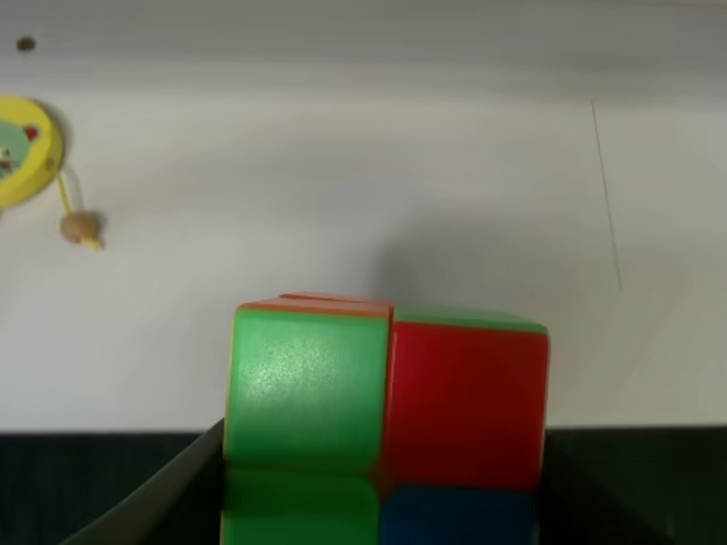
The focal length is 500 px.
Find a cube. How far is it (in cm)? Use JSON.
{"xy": [468, 356], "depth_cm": 7.8}
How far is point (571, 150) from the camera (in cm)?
21.1
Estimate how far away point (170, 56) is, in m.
0.215
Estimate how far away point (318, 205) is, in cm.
19.7
